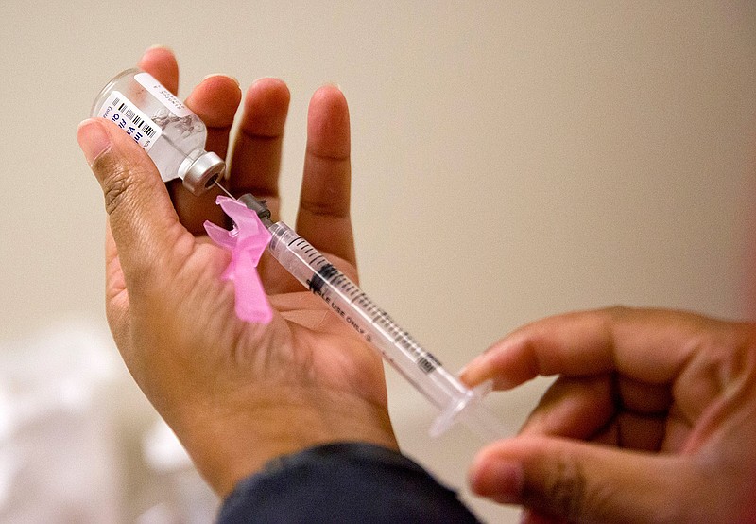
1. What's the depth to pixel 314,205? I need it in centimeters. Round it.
40 cm
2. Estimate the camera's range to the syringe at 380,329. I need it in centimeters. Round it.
33 cm
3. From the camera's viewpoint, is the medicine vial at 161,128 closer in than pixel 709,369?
nope
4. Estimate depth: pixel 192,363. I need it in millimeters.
321 mm
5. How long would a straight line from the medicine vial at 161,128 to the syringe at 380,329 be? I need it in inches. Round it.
4 in
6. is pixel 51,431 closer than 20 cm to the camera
nope
